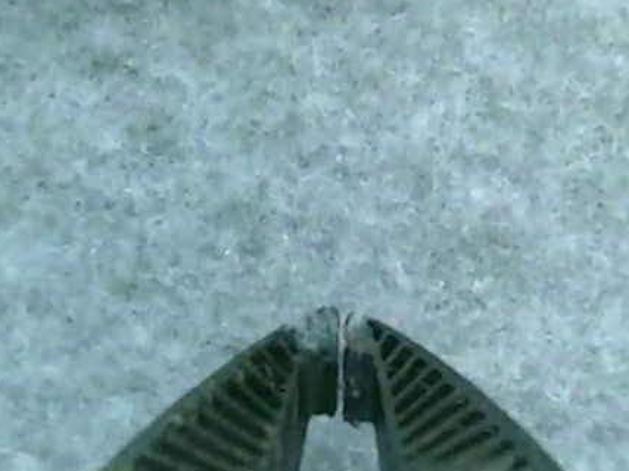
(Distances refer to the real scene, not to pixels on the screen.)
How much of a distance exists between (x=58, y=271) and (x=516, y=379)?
9.8cm

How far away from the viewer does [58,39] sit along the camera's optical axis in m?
0.153

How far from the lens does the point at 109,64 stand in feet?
0.495

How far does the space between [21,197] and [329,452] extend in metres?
0.085

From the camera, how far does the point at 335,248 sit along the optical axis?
0.140m

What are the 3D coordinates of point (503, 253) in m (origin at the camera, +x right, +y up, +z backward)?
(0.039, -0.004, -0.135)

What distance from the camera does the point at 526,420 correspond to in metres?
0.132

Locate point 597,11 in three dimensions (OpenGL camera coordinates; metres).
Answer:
(0.061, 0.049, -0.136)

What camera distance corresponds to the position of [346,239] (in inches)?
5.49

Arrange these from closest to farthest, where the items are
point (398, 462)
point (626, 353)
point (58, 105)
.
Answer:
1. point (398, 462)
2. point (626, 353)
3. point (58, 105)

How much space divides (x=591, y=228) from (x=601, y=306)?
1.6 cm

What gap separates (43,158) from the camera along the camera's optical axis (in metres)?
0.151

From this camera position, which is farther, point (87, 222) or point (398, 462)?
point (87, 222)

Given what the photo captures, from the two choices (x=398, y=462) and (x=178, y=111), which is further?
(x=178, y=111)

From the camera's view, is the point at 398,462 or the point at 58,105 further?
the point at 58,105

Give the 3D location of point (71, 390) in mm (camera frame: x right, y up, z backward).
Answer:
(-49, -32, -145)

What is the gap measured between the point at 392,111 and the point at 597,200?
4.7 cm

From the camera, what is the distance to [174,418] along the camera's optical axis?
9.9 centimetres

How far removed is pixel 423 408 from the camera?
101mm

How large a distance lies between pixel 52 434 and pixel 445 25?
11.8 cm

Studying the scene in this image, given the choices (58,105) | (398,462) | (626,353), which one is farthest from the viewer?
(58,105)

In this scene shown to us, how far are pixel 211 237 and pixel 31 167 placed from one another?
0.140 feet

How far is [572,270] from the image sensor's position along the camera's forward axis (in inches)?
5.21
